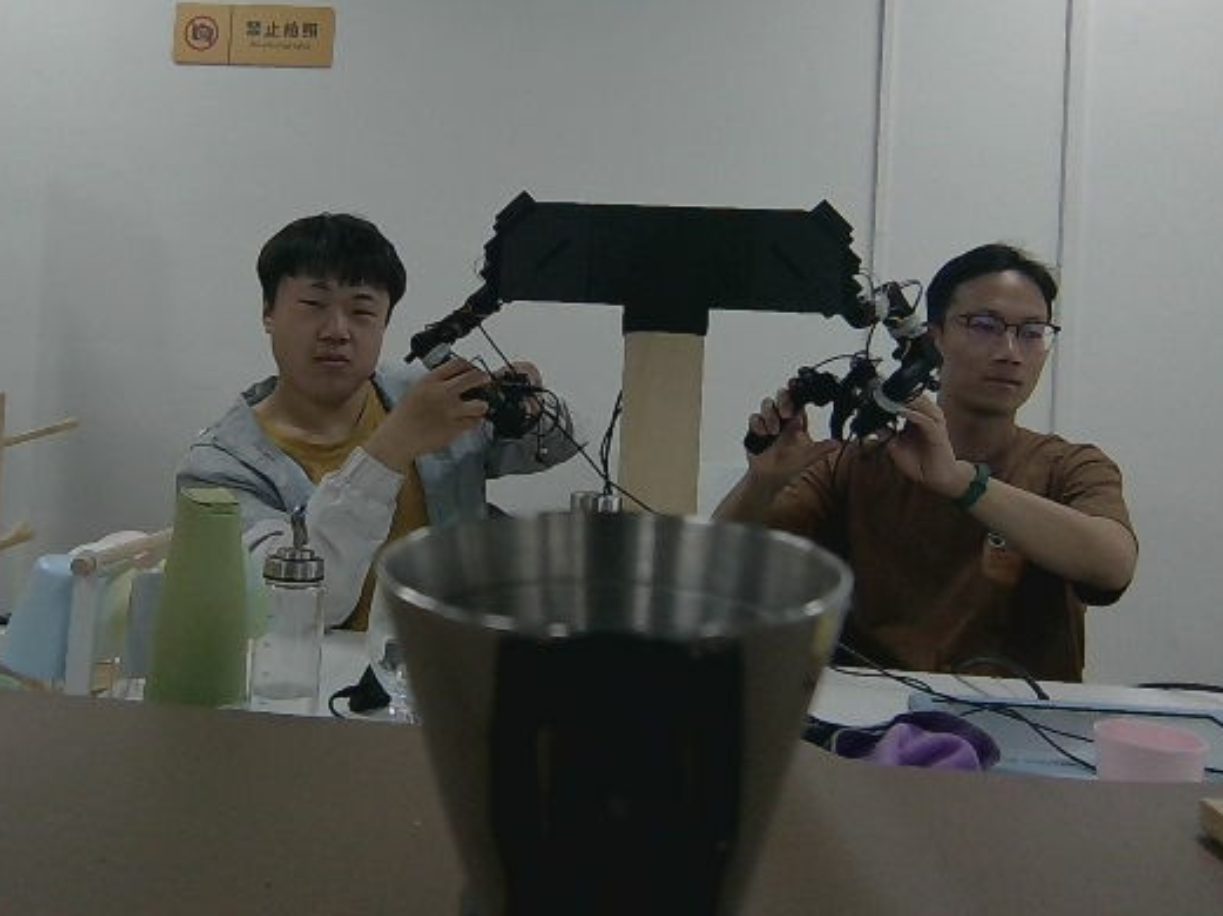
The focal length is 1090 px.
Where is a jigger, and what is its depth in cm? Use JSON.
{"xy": [576, 726], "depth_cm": 24.0}
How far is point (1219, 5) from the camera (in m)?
2.52
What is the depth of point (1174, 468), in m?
2.48
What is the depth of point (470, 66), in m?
2.69
